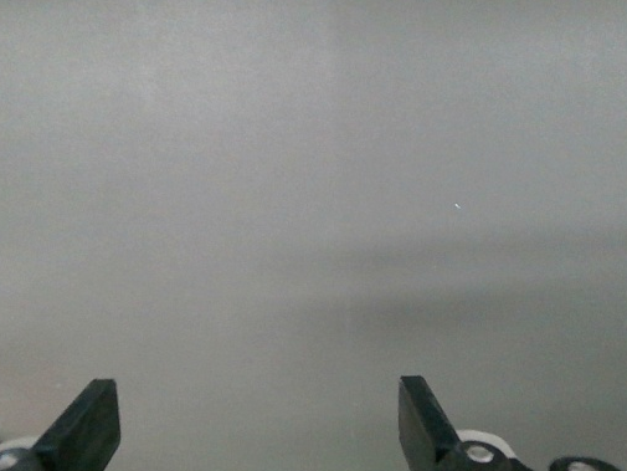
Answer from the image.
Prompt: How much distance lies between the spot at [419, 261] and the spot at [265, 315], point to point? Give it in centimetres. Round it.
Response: 20

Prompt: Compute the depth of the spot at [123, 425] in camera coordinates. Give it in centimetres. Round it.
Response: 62

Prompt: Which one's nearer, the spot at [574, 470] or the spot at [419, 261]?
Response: spot at [574, 470]

